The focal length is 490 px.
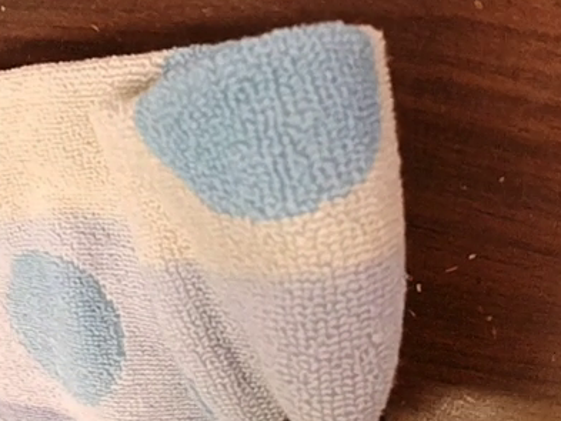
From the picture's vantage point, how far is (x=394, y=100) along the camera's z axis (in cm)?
10.8

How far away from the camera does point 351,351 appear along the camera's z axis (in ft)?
0.234

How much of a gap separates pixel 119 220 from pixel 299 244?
55 millimetres

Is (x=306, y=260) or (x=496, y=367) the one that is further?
(x=496, y=367)

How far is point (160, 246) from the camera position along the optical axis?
0.101 meters

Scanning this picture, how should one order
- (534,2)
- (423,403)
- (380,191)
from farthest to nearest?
1. (423,403)
2. (534,2)
3. (380,191)

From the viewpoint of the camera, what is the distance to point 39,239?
11.6 cm

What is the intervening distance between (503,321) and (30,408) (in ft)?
0.463

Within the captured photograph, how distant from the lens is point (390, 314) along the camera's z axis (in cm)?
7.3

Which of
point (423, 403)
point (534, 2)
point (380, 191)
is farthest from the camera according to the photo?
point (423, 403)

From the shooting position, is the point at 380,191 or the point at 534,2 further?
the point at 534,2

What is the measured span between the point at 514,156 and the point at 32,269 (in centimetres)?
12.6

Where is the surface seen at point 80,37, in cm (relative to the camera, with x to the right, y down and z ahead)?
(-5.9, -4.8, 12.6)

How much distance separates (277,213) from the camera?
0.229 feet

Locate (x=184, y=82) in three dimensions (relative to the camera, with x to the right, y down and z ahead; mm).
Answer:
(-17, -22, 80)

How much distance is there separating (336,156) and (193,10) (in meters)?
0.073

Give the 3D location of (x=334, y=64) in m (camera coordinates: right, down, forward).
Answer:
(0.008, -0.021, 0.067)

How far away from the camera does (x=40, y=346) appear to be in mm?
124

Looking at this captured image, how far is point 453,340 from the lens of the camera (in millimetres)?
113

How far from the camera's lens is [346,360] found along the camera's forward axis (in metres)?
0.072

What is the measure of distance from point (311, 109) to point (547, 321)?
0.278 ft

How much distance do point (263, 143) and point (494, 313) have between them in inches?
3.00

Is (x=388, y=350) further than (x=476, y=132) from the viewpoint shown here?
No
